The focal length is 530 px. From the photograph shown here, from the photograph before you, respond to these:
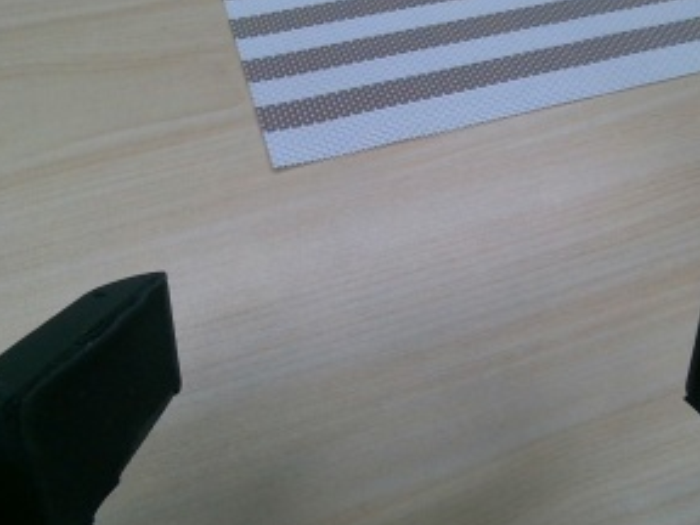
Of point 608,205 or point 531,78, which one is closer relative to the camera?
point 608,205

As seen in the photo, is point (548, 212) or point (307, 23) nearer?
point (548, 212)

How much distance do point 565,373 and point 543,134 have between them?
0.252 feet

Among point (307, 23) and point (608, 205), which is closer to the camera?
point (608, 205)

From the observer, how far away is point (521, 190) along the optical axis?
5.94 inches

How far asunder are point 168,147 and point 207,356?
0.227 ft

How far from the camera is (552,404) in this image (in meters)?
0.12

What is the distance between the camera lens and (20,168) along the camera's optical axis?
0.524 ft

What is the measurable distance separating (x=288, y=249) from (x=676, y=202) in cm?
11.3

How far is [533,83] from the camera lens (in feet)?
0.56

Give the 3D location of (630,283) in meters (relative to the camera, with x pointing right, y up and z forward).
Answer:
(0.075, -0.006, 0.135)

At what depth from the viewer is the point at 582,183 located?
5.97 inches

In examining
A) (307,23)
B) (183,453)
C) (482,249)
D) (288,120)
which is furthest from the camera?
(307,23)

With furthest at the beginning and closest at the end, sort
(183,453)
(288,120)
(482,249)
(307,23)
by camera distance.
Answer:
1. (307,23)
2. (288,120)
3. (482,249)
4. (183,453)

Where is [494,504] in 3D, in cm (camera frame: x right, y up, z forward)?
(3.1, -5.2, 11.1)

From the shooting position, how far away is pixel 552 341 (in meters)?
0.13

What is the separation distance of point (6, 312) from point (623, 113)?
0.613ft

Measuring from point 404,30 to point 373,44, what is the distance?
0.01 m

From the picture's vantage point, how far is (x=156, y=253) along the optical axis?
0.14 m

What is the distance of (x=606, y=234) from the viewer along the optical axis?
0.14 meters

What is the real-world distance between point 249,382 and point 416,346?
4.1 centimetres

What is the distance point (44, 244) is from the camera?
147 mm

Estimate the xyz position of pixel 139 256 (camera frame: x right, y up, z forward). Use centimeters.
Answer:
(-5.5, 0.2, 14.4)
